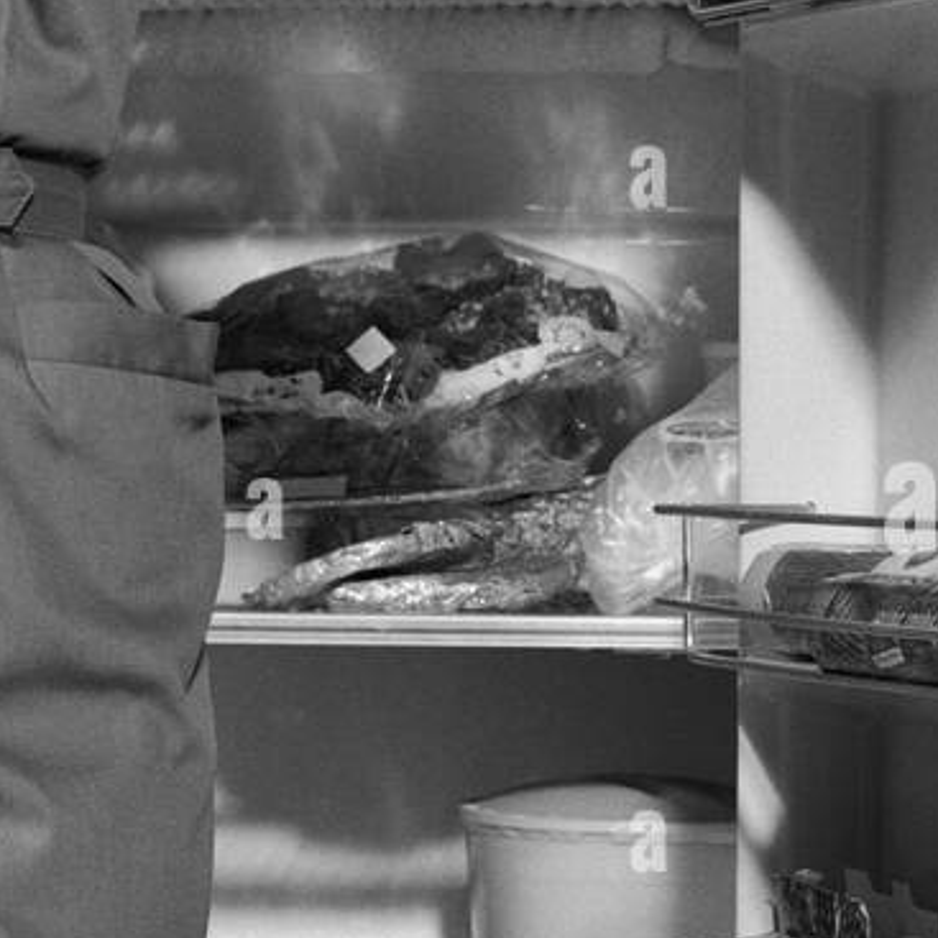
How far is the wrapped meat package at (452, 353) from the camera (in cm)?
231.1
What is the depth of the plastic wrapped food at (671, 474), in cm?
215.6
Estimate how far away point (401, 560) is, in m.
2.209
